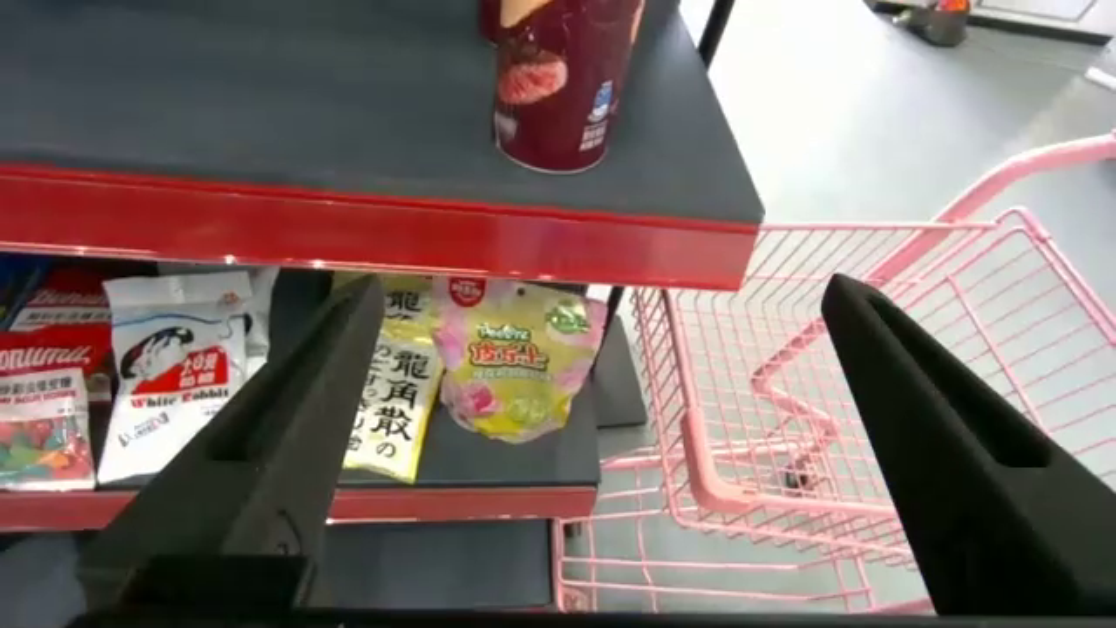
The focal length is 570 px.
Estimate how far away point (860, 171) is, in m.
2.325
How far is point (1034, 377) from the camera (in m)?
1.709
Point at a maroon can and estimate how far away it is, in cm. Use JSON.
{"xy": [567, 37], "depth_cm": 24.8}
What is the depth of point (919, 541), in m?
0.091
